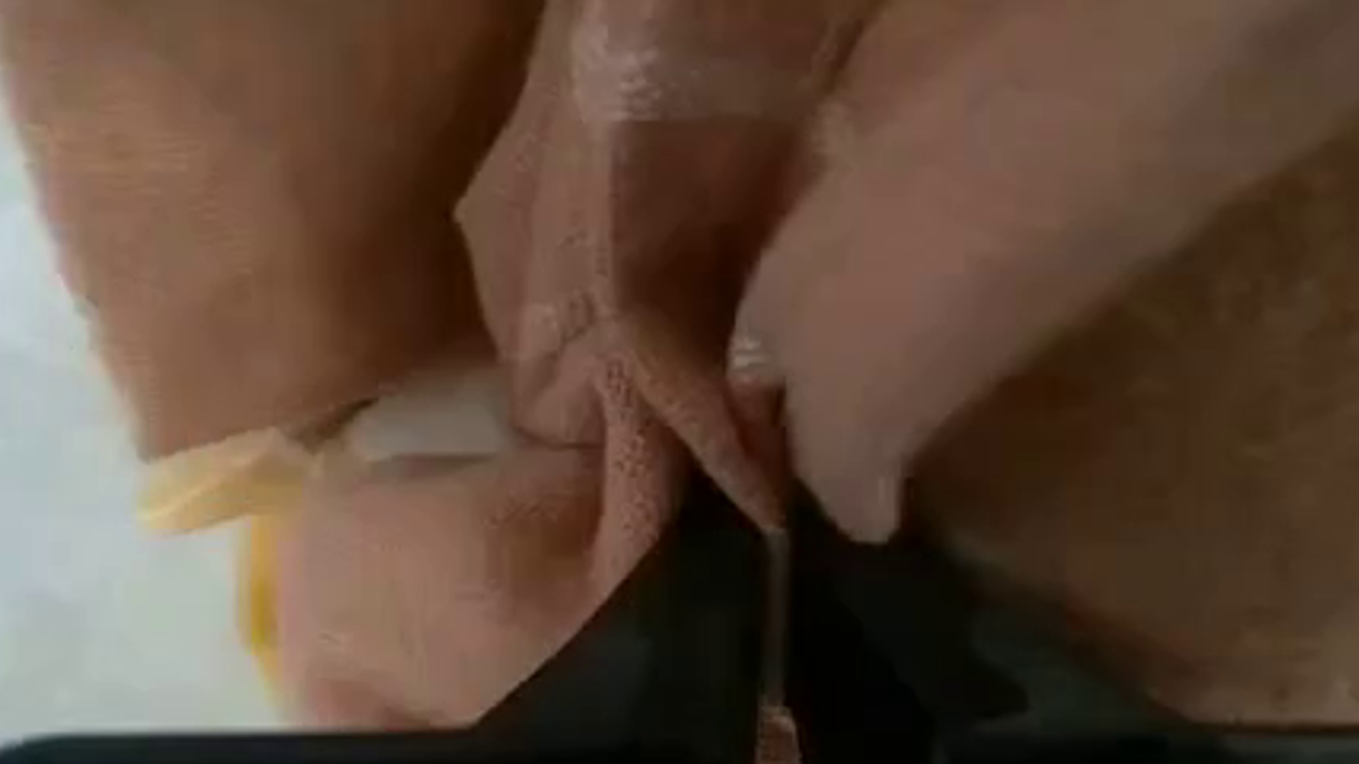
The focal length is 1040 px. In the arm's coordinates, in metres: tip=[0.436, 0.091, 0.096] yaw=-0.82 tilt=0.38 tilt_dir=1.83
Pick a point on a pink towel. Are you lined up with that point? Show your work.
Pink towel: pixel (692, 370)
Going straight down, the gripper lands at: (902, 346)
Error right in the image ≈ -0.005 m
Error up in the image ≈ 0.018 m (measured in the arm's xy plane; from this camera angle, the point appears below the landing spot)
Image right, in the arm's axes = (cos(yaw), sin(yaw)) = (cos(-0.82), sin(-0.82)) = (0.682, -0.731)
Image up, in the arm's axes = (-sin(yaw), cos(yaw)) = (0.731, 0.682)
Move = error right × image right + error up × image up = -0.005 × (0.682, -0.731) + 0.018 × (0.731, 0.682) = (0.010, 0.016) m
Target = tip + move = (0.436, 0.091) + (0.010, 0.016) = (0.446, 0.107) m
Length of the move = √(0.010² + 0.016²) = 0.019 m
Lined up (within 0.02 m)? 0.019 < 0.02, so yes
